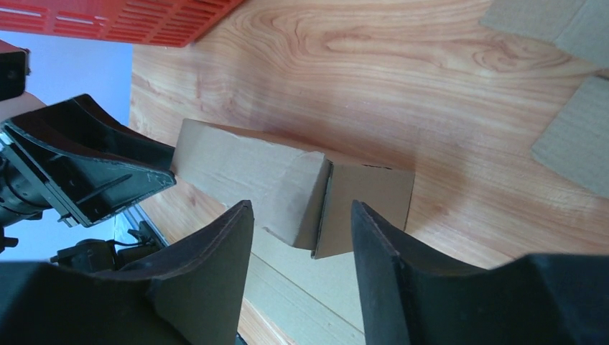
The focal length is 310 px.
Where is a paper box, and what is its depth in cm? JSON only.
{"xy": [301, 181], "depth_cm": 16.0}
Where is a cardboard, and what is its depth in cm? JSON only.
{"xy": [569, 149], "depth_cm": 15.4}
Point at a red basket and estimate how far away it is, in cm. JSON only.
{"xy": [144, 21], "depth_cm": 35.0}
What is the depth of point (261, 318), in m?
0.357
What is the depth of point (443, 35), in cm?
19.7
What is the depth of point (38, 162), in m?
0.237
